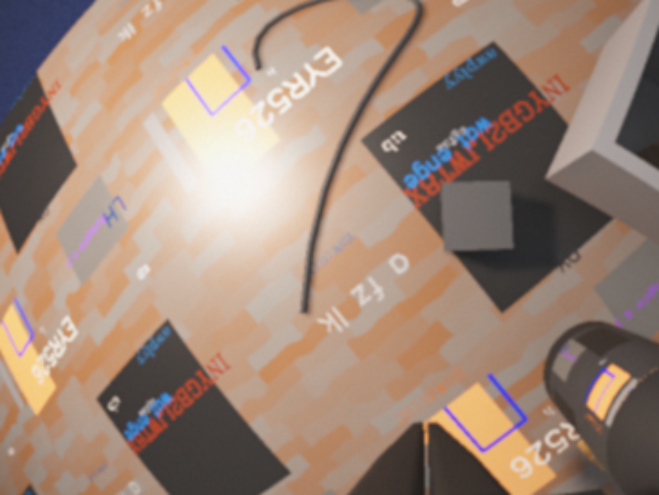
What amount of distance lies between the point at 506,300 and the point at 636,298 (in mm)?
80

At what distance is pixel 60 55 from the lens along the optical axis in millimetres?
304

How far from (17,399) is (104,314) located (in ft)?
0.504

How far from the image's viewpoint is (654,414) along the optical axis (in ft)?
0.332

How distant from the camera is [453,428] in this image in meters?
0.229

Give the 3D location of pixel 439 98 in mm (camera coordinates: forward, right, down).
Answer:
(233, 59, -85)

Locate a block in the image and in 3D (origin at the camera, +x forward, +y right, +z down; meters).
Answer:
(477, 216), at (0.197, 0.069, -0.015)

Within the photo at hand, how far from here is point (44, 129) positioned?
0.997ft

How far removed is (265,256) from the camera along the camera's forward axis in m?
0.255

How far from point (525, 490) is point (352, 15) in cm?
31.1

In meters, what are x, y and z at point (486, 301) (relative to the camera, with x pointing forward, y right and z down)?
(0.226, 0.085, 0.029)

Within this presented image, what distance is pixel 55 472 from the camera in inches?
11.98

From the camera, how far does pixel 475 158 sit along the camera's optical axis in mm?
228

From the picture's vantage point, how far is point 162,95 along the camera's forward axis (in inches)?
10.84

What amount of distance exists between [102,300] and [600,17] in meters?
0.379
